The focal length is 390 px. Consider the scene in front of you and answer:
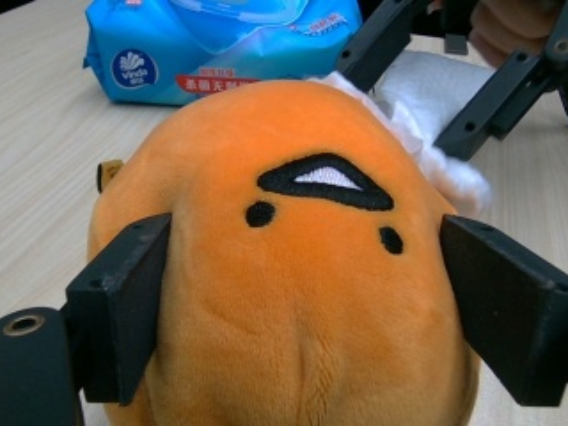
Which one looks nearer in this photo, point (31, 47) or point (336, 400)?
point (336, 400)

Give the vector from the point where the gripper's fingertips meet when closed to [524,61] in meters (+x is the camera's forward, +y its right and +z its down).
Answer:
(0.032, 0.084, -0.064)

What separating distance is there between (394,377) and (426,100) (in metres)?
0.119

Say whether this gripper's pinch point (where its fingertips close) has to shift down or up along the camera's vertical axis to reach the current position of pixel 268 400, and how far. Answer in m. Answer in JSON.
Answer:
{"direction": "down", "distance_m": 0.024}

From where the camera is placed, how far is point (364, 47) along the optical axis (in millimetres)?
165

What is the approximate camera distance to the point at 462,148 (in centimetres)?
14.1

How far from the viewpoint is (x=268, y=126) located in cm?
8.5

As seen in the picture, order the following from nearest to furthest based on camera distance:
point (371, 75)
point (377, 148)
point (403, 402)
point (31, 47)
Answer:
point (403, 402) < point (377, 148) < point (371, 75) < point (31, 47)

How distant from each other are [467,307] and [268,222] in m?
0.045

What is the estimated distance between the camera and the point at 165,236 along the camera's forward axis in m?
0.082

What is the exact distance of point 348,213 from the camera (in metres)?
0.076

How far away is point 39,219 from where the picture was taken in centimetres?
21.2

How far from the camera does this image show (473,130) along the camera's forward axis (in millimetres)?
141

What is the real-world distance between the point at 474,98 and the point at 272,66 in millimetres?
153

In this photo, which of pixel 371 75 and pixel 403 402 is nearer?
pixel 403 402

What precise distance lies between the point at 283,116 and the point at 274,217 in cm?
2.6

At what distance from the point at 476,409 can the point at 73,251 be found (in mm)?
196

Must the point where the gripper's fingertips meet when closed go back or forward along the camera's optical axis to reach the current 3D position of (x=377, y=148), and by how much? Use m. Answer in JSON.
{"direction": "back", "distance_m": 0.026}

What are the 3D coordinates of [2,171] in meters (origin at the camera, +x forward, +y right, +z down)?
(0.241, -0.182, -0.027)

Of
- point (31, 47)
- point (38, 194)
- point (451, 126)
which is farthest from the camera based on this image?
point (31, 47)

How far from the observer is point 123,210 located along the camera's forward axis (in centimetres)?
9.7

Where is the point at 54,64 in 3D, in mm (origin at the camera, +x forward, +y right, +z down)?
(350, -214, -138)

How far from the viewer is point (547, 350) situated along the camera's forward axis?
63 millimetres

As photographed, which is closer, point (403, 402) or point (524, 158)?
point (403, 402)

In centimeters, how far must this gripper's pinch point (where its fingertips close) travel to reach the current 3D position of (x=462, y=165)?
6.9

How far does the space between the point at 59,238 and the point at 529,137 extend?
0.312 metres

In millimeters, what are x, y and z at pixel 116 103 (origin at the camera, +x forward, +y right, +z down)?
(301, -133, -87)
